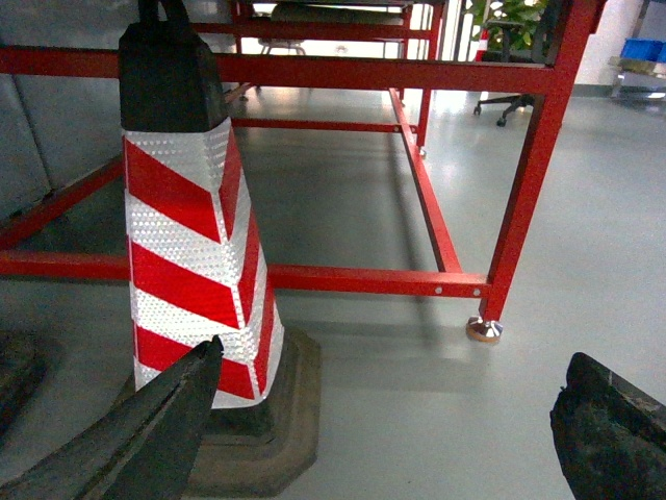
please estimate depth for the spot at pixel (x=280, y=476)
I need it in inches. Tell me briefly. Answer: The range from the camera to the spot at pixel (x=280, y=476) is 25.8 in.
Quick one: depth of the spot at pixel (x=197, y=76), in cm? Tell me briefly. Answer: The camera is separated from the spot at pixel (x=197, y=76) by 45.1 cm.
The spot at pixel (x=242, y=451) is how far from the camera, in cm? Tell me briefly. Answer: Measured from the camera, the spot at pixel (x=242, y=451) is 66.6 cm away.
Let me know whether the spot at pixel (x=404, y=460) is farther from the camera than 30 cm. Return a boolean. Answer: True
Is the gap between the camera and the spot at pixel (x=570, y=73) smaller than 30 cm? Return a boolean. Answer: False
